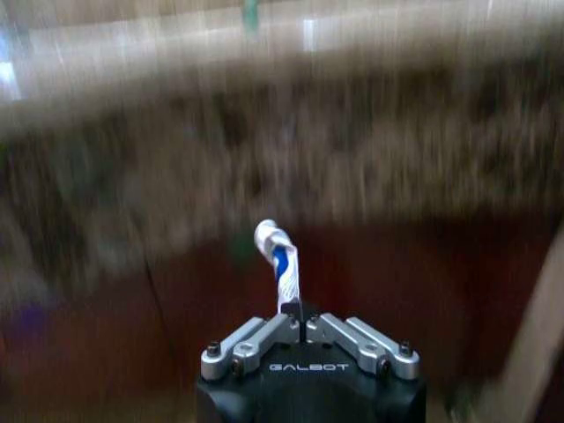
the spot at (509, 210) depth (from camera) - 0.45 m
